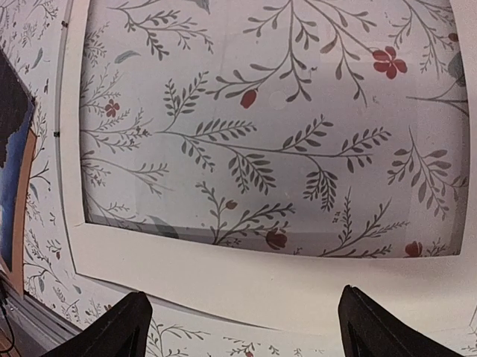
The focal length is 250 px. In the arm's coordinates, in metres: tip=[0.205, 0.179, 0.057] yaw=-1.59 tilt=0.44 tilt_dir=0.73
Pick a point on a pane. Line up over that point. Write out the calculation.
Pane: pixel (287, 126)
Going straight down, the gripper lands at: (265, 264)
Error right in the image: about 0.010 m
Error up in the image: about 0.073 m
Image right, in the arm's axes = (cos(yaw), sin(yaw)) = (cos(-1.59), sin(-1.59)) = (-0.019, -1.000)
Image up, in the arm's axes = (-sin(yaw), cos(yaw)) = (1.000, -0.019)
Move = error right * image right + error up * image up = 0.010 * (-0.019, -1.000) + 0.073 * (1.000, -0.019) = (0.073, -0.011) m
New position = tip + move = (0.205, 0.179) + (0.073, -0.011) = (0.278, 0.168) m
Distance to move = sqrt(0.073^2 + (-0.011)^2) = 0.074 m
Already lined up (within 0.02 m)? 0.074 >= 0.02, so no
